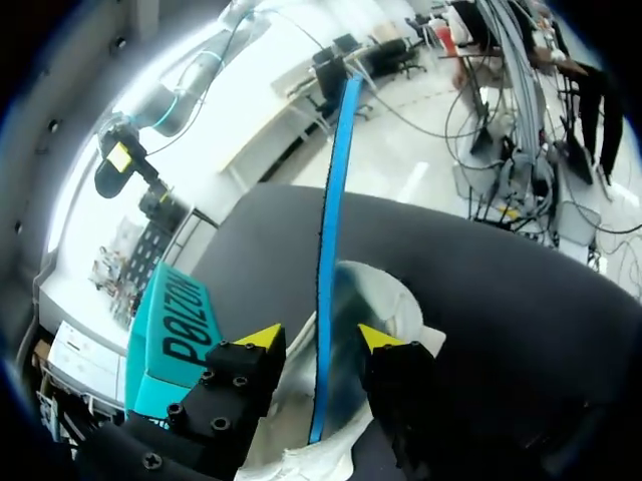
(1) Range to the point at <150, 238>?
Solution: about 1.96 m
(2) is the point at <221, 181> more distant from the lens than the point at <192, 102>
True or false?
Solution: true
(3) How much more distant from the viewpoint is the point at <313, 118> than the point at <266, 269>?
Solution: about 2.24 m
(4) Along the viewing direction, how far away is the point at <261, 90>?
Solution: about 2.44 m
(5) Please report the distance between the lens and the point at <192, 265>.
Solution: about 2.74 m
